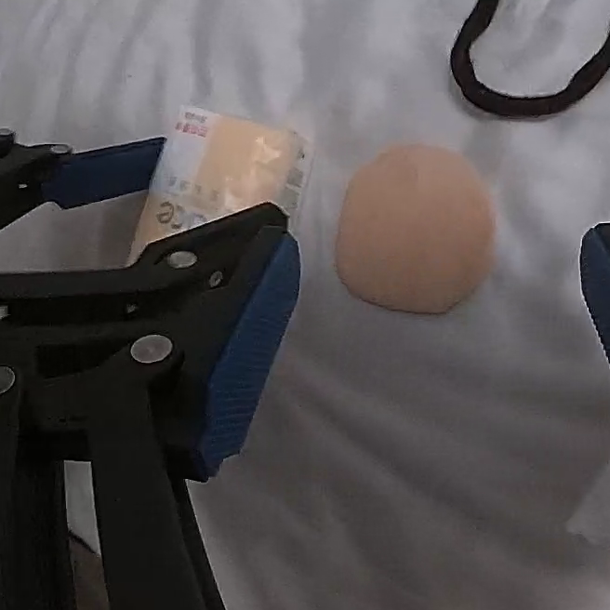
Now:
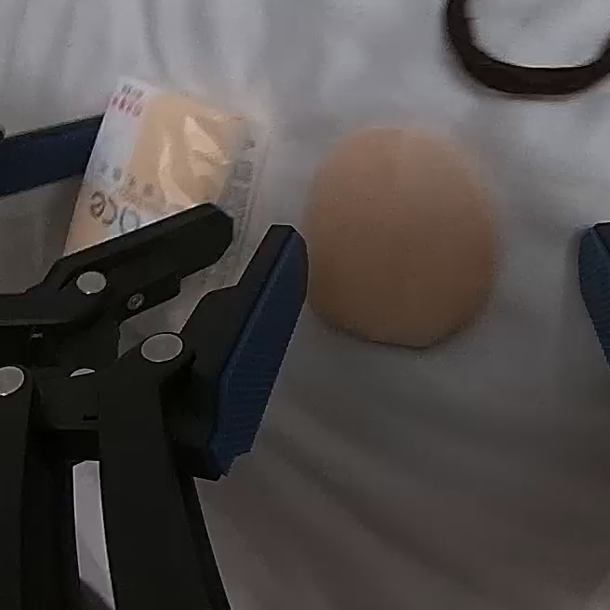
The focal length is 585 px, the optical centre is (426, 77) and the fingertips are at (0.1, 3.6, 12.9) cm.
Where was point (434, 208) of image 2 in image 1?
[445, 202]
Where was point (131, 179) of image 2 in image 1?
[197, 188]
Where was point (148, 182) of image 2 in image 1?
[214, 189]
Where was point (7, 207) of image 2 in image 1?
[74, 216]
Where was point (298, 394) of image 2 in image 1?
[328, 356]
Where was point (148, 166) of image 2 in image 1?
[214, 176]
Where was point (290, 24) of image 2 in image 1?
[325, 65]
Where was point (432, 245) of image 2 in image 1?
[444, 231]
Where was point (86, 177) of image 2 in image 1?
[151, 190]
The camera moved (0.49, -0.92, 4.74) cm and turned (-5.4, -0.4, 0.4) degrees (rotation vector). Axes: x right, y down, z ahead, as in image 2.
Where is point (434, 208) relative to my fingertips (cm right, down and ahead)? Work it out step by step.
In image 1: (445, 202)
Lens distortion: small
Without the rotation = (445, 202) rotated by (5.4, 0.4, -0.4) degrees = (449, 145)
Disparity in y = 145 - 208 = -63 px
Pixels from centre = 145 - 77 = 68 px
Depth = (focal length × move down - pixels from centre × move ahead) / disparity = (585 × (-0.92) - 68 × 4.74) / (-63) = (-538.2 - 322.32) / (-63) = -860.52 / (-63) = 13.7 cm
Right of the camera = (x - centre x) × depth / focal length = (434 - 426) × 13.7 / 585 = 0.2 cm
Down from the camera = (y - centre y) × depth / focal length = (208 - 77) × 13.7 / 585 = 3.1 cm
Offset = (right, down, depth) - fingertips = (0.2, 3.1, 13.7) - (0.1, 3.6, 12.9) = (0.1, -0.5, 0.8) cm
Is that point where the fingertips would close? maybe
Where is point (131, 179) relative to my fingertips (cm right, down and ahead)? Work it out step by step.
In image 1: (197, 188)
Lens distortion: too large to triangulate
Estimated depth ≈ 15.2 cm
Right of the camera ≈ -8.5 cm
Down from the camera ≈ 3.0 cm
Offset = (right, down, depth) - fingertips = (-8.5, 3.0, 15.2) - (0.1, 3.6, 12.9) = (-8.6, -0.6, 2.3) cm
Is that point where the fingertips would close? no
